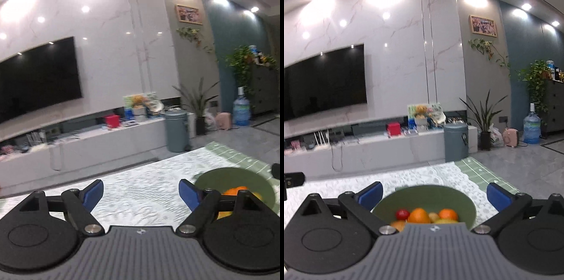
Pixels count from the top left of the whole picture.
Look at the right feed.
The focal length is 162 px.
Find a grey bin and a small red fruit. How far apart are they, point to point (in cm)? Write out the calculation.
Grey bin: pixel (456, 141), depth ~ 154.5 cm
Small red fruit: pixel (402, 213), depth ~ 32.8 cm
Gap in the image plane ~ 32.6 cm
Depth gap = 154.5 - 32.8 = 121.7 cm
Straight-line distance = sqrt(gap in the image plane**2 + depth gap**2) = sqrt(32.6**2 + 121.7**2) = 126.0 cm
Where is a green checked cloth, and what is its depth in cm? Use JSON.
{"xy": [480, 174], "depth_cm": 55.8}
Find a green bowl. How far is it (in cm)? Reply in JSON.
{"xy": [448, 194], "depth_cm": 35.2}
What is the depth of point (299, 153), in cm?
133.1
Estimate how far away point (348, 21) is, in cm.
129.9
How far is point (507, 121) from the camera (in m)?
2.270
